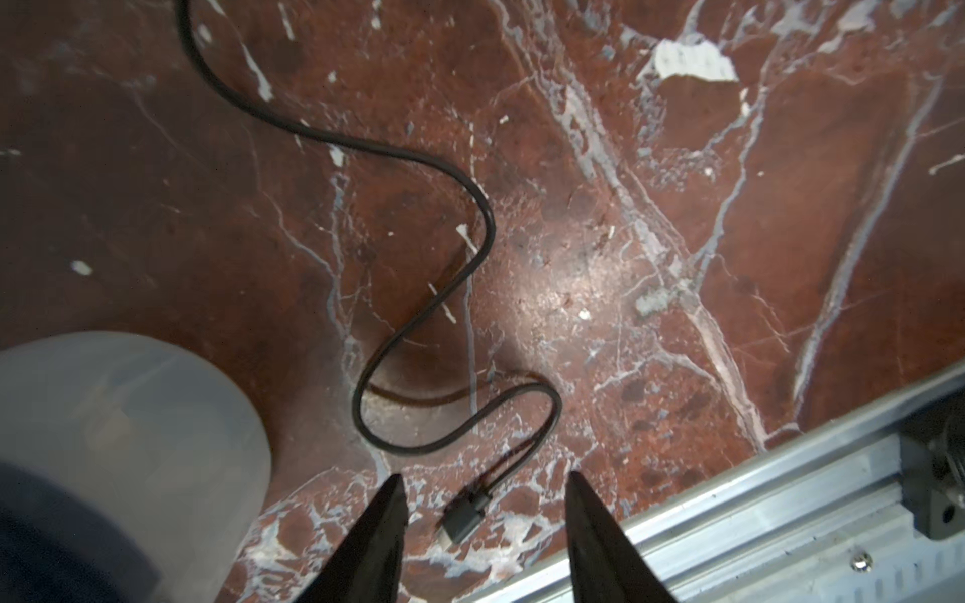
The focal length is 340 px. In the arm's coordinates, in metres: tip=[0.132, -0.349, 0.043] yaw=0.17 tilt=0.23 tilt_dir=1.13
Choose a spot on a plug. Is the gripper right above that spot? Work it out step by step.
Plug: at (464, 516)
Going straight down, the gripper lands at: (468, 420)
Offset right in the image ≈ -0.002 m
Offset up in the image ≈ -0.036 m
Image right, in the arm's axes = (cos(yaw), sin(yaw)) = (cos(0.17), sin(0.17)) = (0.986, 0.169)
Image up, in the arm's axes = (-sin(yaw), cos(yaw)) = (-0.169, 0.986)
Move = offset right * image right + offset up * image up = -0.002 * (0.986, 0.169) + (-0.036) * (-0.169, 0.986) = (0.004, -0.036) m
New position = tip + move = (0.132, -0.349) + (0.004, -0.036) = (0.136, -0.385) m
Length of the move = sqrt(0.004^2 + (-0.036)^2) = 0.036 m
Lined up (within 0.02 m)? 0.036 >= 0.02, so no
